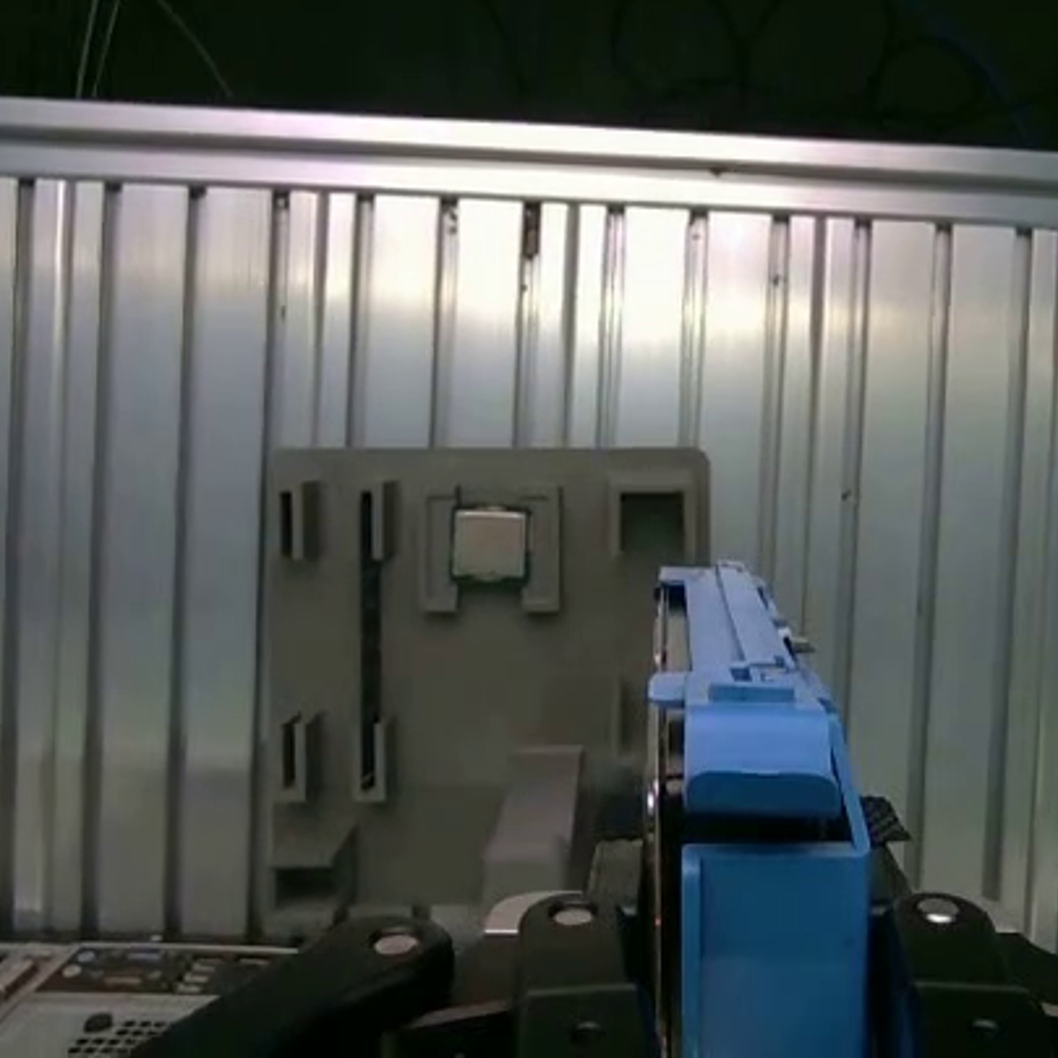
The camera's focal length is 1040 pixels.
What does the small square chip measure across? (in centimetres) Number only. 3.4
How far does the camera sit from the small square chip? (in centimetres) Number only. 47.5
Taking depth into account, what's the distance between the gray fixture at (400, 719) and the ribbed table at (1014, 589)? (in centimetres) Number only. 30.2
